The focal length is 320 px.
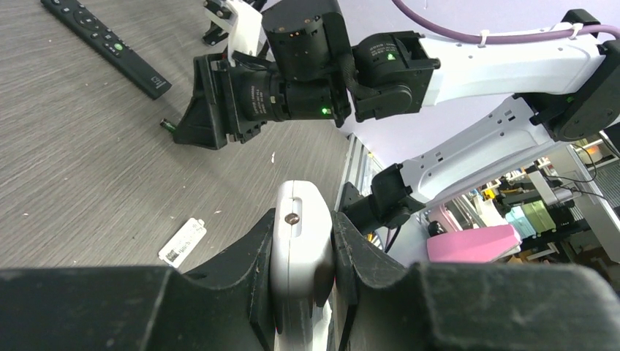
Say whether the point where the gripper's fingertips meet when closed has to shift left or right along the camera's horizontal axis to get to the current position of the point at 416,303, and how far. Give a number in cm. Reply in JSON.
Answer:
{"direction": "right", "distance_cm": 1.6}

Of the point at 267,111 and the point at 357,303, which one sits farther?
the point at 267,111

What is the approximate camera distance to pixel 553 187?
2.835 ft

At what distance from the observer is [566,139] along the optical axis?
391 mm

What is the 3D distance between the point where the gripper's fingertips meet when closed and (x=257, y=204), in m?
0.313

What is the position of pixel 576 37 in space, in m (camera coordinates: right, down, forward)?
(0.276, -0.144, 0.324)

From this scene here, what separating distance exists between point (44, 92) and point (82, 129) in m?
0.048

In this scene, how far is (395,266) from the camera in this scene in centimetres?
7.9

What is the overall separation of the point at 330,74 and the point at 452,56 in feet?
0.399

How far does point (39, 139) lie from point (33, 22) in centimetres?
14.9

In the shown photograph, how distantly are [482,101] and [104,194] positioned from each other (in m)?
0.746

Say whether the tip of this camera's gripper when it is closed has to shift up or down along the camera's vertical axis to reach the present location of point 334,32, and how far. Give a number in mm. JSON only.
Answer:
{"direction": "up", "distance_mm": 141}

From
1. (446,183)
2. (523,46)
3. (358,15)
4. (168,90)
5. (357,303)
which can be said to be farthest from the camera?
(358,15)

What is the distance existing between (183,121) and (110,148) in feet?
0.267

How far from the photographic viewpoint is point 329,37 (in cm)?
27.2

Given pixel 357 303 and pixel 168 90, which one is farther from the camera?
pixel 168 90

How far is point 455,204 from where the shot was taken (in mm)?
1079

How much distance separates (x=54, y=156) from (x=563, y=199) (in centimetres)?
109.4

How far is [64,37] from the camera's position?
0.356 meters

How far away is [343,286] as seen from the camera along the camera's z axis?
0.085m

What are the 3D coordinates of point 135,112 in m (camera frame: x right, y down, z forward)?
(-0.209, -0.077, 0.376)

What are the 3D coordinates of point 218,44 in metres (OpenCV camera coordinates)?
(-0.166, -0.239, 0.572)

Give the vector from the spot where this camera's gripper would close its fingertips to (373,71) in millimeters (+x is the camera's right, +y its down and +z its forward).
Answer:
(63, -118, 150)

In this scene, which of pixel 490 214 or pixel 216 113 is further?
pixel 490 214

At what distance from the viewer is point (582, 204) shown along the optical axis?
2.802ft

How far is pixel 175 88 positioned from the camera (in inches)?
17.56

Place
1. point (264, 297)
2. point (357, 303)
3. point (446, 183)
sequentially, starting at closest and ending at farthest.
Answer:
1. point (357, 303)
2. point (264, 297)
3. point (446, 183)
